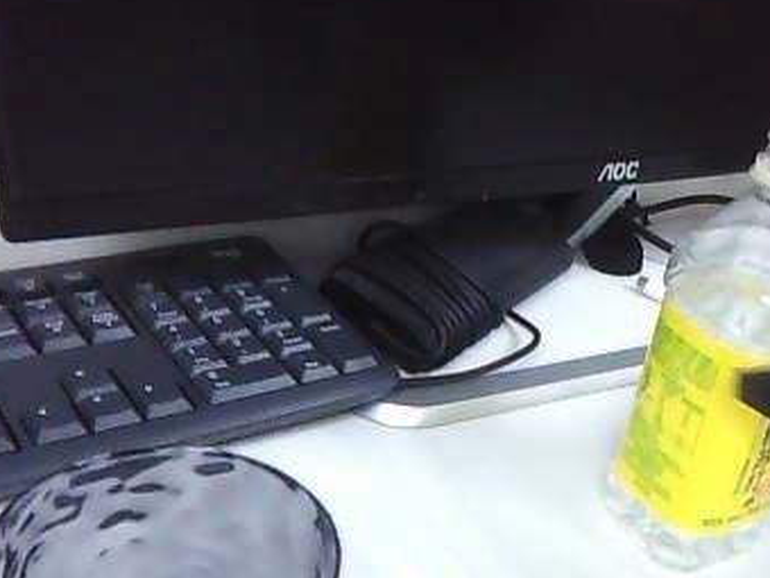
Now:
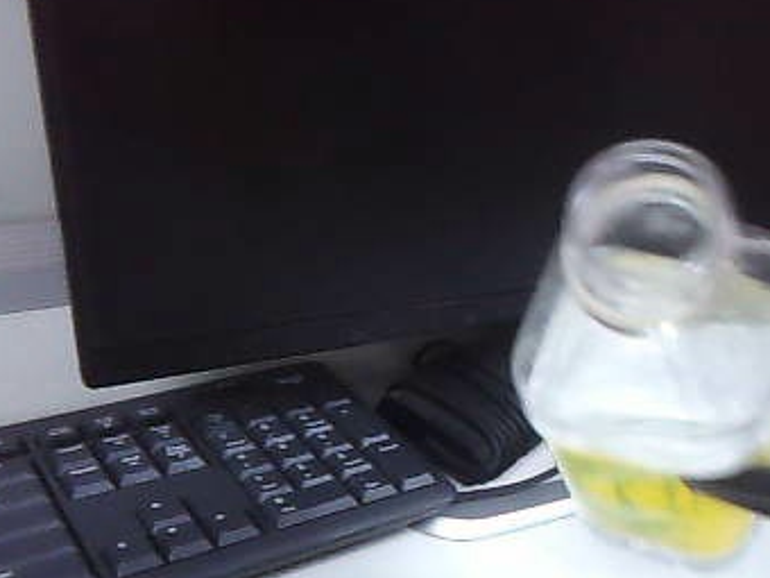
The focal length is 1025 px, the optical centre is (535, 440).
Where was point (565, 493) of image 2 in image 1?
[514, 384]
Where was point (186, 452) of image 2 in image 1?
[114, 320]
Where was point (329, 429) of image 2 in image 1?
[267, 306]
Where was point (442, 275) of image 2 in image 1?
[394, 148]
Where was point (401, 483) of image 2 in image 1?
[343, 365]
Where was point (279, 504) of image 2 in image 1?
[213, 379]
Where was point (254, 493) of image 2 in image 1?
[186, 366]
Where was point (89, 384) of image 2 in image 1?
[9, 238]
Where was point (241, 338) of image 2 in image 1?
[176, 200]
